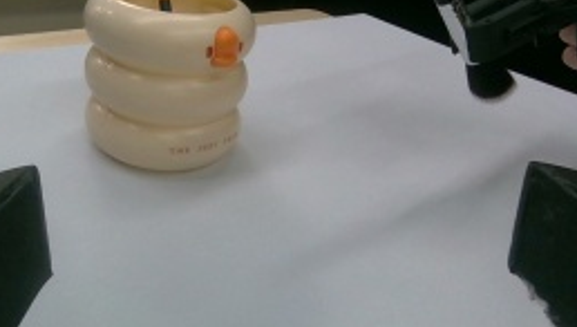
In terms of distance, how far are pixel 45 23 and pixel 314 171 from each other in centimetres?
145.4

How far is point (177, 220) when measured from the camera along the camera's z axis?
0.26 m

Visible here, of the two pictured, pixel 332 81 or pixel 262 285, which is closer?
pixel 262 285

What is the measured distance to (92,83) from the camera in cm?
27.4

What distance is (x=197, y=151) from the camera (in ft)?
0.95

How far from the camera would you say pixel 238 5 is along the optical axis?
29.2 cm

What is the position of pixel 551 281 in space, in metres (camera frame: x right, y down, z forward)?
(0.043, 0.019, 0.086)

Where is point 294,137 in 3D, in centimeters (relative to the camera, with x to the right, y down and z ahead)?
(0.3, -2.0, 37.0)

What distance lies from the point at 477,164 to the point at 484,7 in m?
0.14

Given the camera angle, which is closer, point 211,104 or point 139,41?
point 139,41

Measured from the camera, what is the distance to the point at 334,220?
29.2cm

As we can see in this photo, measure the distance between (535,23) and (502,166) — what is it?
0.472 feet

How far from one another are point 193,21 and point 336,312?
16.3cm

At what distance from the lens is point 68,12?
1503 millimetres

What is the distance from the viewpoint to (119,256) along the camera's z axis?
0.23 meters

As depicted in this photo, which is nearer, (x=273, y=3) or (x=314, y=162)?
(x=314, y=162)

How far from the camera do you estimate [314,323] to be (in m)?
0.22

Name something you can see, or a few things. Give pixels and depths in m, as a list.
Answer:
- holder (164, 83): 0.263 m
